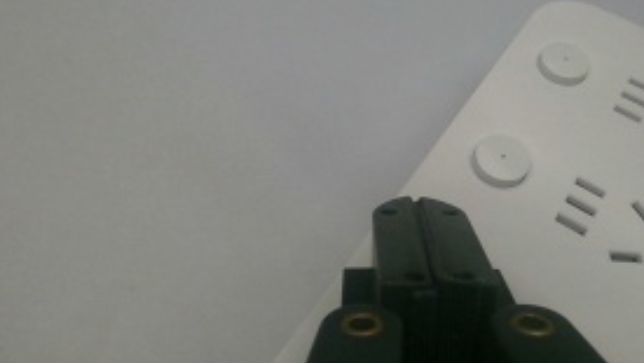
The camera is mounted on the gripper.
Compute the norm of the vector from the strip at (x=588, y=186) to the point at (x=120, y=326).
A. 6 cm
B. 26 cm
C. 54 cm
D. 13 cm
D. 13 cm
Given 30 cm, is the strip at (x=588, y=186) nearer the camera than that?
A. Yes
B. No
A. Yes
please estimate depth for the point at (x=17, y=69)
A. 18 cm
B. 12 cm
C. 5 cm
D. 7 cm
A. 18 cm
Estimate the distance from the camera to the point at (x=631, y=129).
A. 14 cm
B. 19 cm
A. 14 cm
Does the point at (x=640, y=279) lie beyond 5 cm of the camera?
A. No
B. Yes
B. Yes
